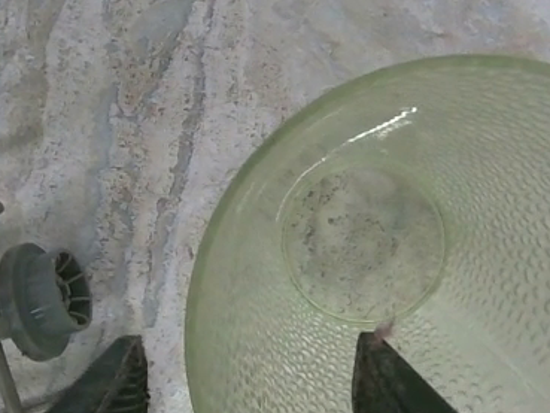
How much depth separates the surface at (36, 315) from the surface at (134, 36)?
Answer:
1.2 inches
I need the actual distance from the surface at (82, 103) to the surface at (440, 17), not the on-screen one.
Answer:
4.9 inches
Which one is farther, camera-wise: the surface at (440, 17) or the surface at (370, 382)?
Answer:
the surface at (440, 17)
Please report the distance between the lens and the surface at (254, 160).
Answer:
3.2 inches
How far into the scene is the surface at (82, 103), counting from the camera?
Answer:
7.6 inches
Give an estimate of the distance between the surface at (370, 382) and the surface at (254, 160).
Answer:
1.4 inches
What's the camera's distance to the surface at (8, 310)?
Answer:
6.2 inches
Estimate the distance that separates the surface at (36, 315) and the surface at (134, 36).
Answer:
3.8 inches
